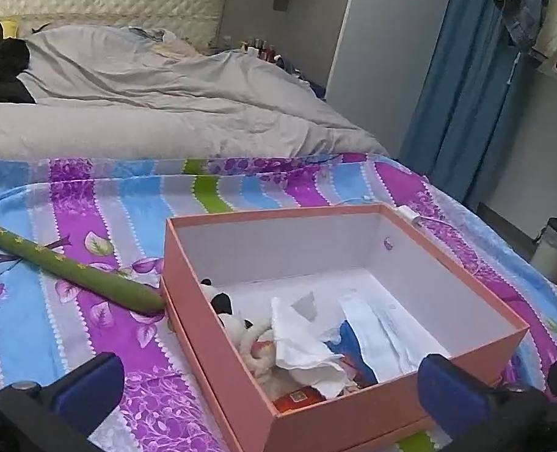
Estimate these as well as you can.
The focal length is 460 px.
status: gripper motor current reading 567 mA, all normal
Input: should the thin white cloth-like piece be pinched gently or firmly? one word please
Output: gently
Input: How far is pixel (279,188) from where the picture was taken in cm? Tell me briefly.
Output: Roughly 92.3cm from the viewpoint.
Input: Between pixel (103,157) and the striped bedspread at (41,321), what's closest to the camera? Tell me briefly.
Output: The striped bedspread at (41,321) is closer to the camera.
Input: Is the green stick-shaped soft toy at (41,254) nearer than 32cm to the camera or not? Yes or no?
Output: no
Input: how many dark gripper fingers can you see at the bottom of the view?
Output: there are two gripper fingers.
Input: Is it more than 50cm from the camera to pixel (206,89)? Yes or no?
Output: yes
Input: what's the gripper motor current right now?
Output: 567 mA
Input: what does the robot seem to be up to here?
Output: sorting items in a container
